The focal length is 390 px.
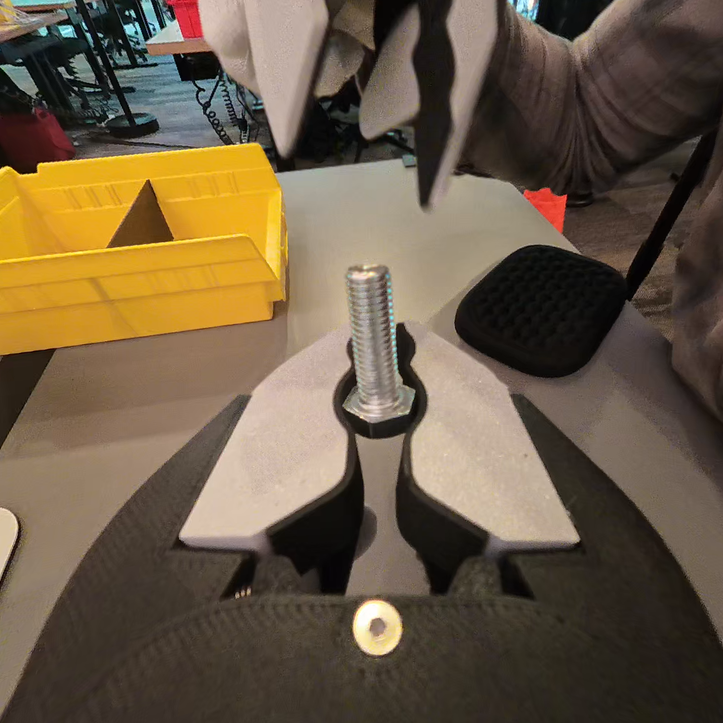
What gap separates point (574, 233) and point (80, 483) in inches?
82.65

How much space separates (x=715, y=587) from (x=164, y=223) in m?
0.610

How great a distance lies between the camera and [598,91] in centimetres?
32.1

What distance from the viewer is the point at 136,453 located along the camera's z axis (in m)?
0.305

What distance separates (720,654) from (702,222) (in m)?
0.340

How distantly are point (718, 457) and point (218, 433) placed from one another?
34.1 centimetres

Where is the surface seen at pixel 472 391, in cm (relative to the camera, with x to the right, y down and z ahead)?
(2.7, 0.7, 9.3)

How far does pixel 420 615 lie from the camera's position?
50mm

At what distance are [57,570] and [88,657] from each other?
0.878 feet

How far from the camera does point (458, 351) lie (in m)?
0.108

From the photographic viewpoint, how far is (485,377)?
0.097 meters

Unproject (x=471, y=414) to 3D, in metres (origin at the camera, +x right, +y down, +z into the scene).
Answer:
(0.025, 0.012, 0.087)

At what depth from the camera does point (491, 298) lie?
1.214ft

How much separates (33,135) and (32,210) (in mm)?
3050

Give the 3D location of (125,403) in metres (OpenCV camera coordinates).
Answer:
(-0.198, 0.035, 0.340)

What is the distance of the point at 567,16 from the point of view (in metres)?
1.976

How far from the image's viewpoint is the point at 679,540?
0.231 m

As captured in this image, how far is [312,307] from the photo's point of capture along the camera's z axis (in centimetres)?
41.0
